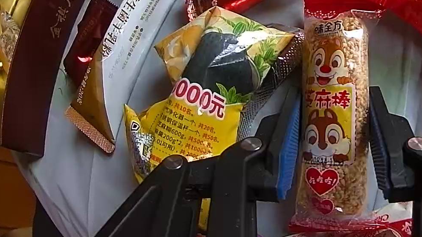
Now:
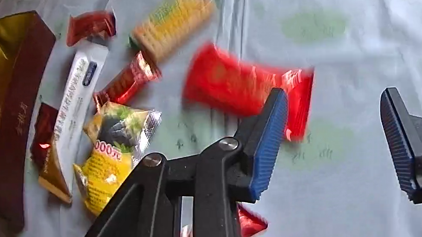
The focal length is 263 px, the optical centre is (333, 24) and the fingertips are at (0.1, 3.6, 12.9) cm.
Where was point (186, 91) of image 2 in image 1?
[389, 3]
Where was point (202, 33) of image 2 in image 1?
out of view
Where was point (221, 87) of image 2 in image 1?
out of view
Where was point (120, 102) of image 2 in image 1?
[239, 10]
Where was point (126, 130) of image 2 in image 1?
[246, 63]
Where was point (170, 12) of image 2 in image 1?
out of view
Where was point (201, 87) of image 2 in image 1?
out of view
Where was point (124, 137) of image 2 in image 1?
[240, 76]
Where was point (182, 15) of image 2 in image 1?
out of view
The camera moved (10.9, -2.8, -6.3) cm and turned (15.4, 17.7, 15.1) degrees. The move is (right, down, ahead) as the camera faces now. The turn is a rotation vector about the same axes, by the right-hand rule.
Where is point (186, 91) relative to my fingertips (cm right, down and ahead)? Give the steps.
Match in image 1: (389, 3)
Lens distortion: too large to triangulate
Depth by eye ≈ 20.1 cm
Right of the camera ≈ -13.0 cm
Down from the camera ≈ 5.9 cm
From the fingertips = (right, down, depth) - fingertips = (-13.0, 5.9, 20.1) - (0.1, 3.6, 12.9) = (-13.1, 2.3, 7.2) cm
Between the fingers? no
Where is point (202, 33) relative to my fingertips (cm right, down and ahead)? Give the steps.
Match in image 1: out of view, so can't triangulate
Depth by eye ≈ 25.0 cm
Right of the camera ≈ -13.7 cm
Down from the camera ≈ 1.0 cm
From the fingertips = (right, down, depth) - fingertips = (-13.7, 1.0, 25.0) - (0.1, 3.6, 12.9) = (-13.8, -2.6, 12.1) cm
Between the fingers? no
